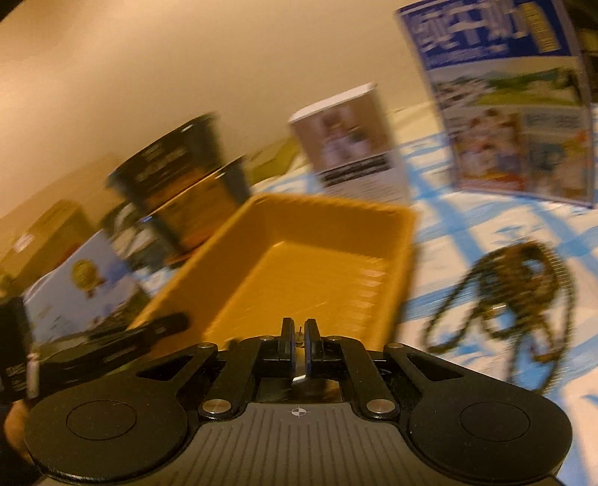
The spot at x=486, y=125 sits 263 mm from the camera.
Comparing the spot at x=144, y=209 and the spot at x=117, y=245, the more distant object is the spot at x=117, y=245.
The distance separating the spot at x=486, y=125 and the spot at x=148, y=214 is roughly 484 mm.
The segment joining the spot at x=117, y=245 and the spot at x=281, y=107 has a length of 843 mm.
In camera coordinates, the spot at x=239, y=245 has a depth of 336 mm.
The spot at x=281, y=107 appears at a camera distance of 1065 mm.
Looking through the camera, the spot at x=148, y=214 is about 373 mm away.
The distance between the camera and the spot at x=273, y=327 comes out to 283 mm.
